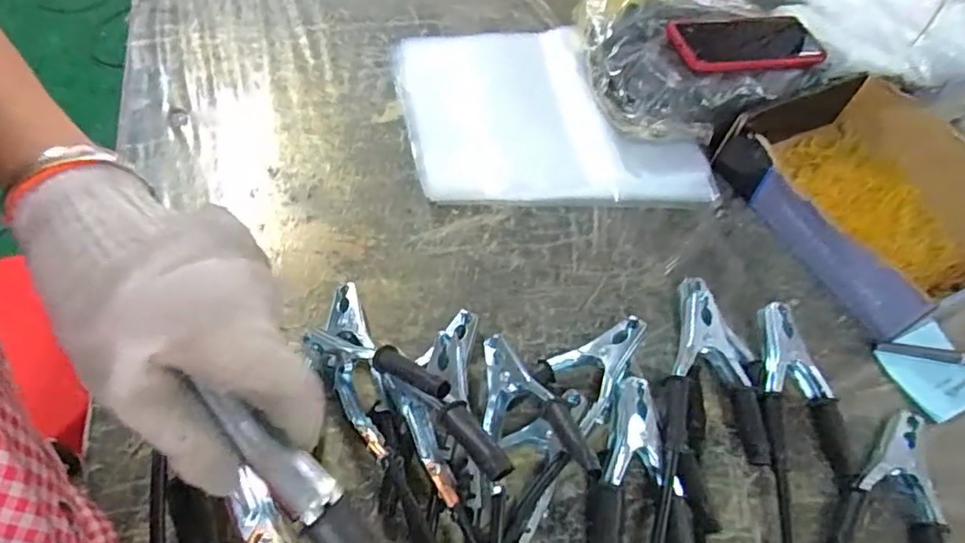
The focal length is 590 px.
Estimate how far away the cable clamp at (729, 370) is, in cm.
50.6
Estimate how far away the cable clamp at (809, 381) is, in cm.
50.1
